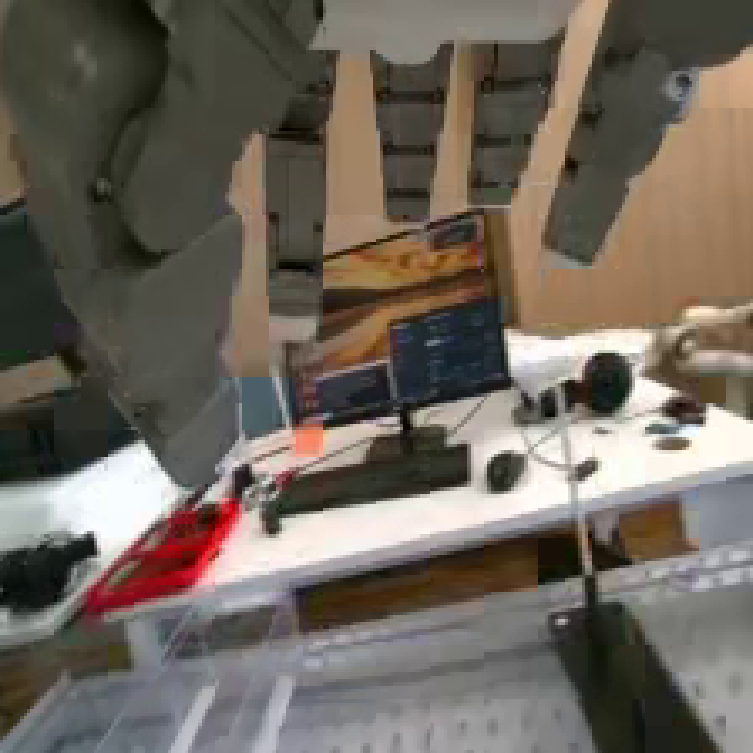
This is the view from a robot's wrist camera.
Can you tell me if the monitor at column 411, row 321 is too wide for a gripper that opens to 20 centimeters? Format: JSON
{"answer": true}
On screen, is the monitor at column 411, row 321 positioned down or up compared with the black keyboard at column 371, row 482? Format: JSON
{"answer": "up"}
